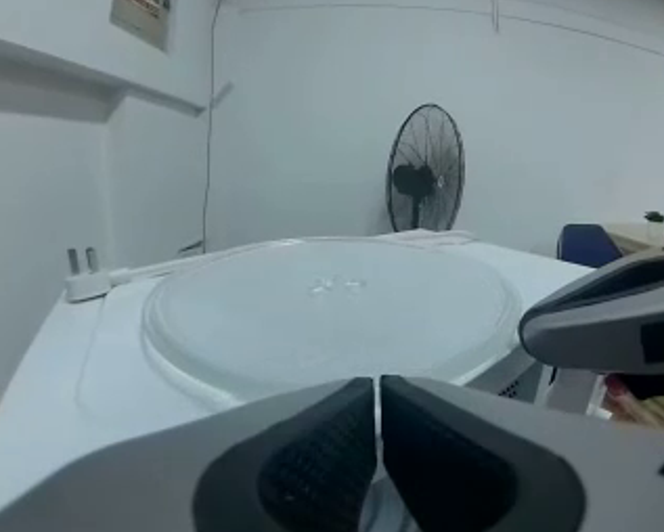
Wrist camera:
* **camera-to-point x=639, y=323 distance:** 0.1 m
* **point x=537, y=72 vs point x=436, y=392 farther:** point x=537, y=72
* **depth at point x=246, y=55:** 1.6 m
* **depth to point x=235, y=13:** 1.5 m
* **point x=560, y=160 z-depth:** 1.7 m
* **dist point x=235, y=13 to point x=436, y=392:** 2.2 m
